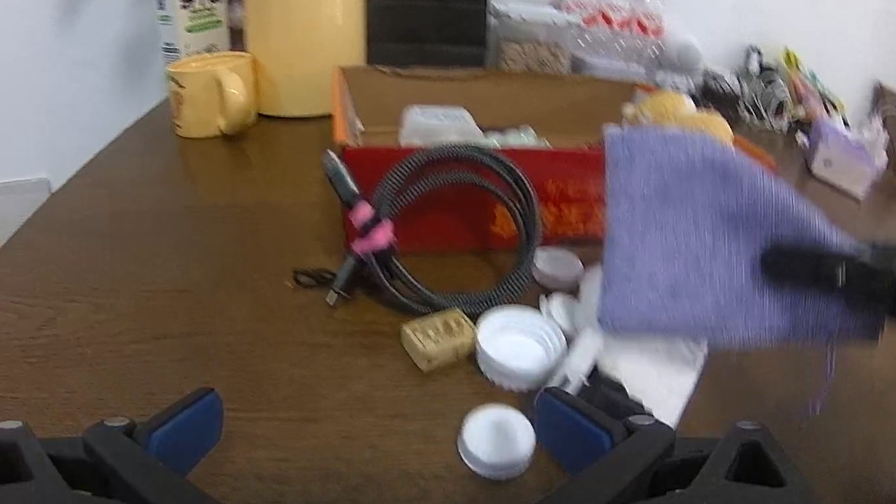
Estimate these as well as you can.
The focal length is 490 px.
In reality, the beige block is 3.4 cm wide.
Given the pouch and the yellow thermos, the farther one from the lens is the yellow thermos.
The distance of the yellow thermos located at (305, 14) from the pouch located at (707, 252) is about 45.1 cm.
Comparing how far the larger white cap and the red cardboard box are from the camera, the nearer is the larger white cap.
